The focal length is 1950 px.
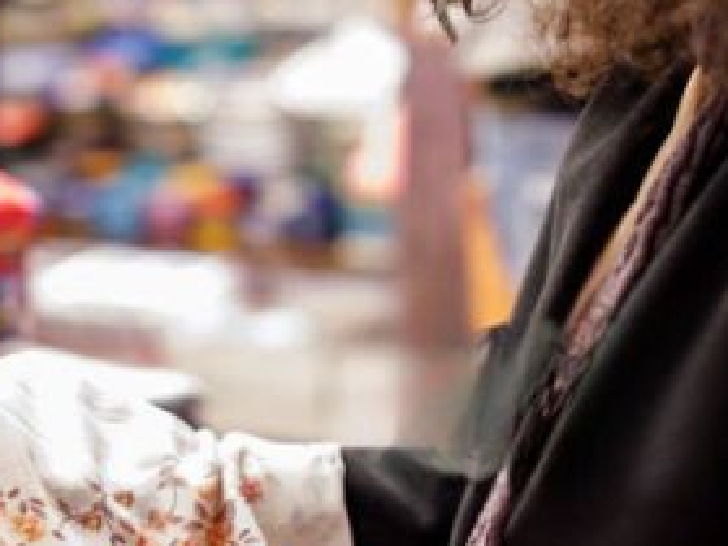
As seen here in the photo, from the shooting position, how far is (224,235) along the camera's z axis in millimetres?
5034

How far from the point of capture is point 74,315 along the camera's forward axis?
3627 mm

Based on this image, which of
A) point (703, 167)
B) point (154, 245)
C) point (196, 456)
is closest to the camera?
point (703, 167)

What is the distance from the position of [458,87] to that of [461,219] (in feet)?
0.74

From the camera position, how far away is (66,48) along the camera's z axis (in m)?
5.25

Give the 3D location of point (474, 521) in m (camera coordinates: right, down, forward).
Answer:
(0.08, 0.18, 1.44)

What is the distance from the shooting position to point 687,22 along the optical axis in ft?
4.36

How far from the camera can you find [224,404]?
3506 millimetres

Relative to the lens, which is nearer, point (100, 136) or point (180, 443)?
point (180, 443)

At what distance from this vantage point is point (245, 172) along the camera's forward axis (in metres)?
5.03

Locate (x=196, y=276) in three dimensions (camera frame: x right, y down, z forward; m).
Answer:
(-0.34, 0.01, 3.90)

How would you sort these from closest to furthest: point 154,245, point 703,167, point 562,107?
1. point 703,167
2. point 562,107
3. point 154,245

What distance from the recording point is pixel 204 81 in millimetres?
5093

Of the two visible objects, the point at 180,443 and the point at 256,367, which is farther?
the point at 256,367

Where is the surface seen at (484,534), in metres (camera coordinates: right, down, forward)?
(0.08, 0.18, 1.37)

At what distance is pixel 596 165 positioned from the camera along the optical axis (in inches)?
58.6

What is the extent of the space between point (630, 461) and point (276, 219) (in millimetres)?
3723

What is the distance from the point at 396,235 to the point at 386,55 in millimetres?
360

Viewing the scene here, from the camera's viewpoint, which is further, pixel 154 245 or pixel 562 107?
pixel 154 245

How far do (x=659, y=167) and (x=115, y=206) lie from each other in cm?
386

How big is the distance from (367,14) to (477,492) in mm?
3548

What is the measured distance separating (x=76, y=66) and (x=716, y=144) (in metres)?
4.04

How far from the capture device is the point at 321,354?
3.81m
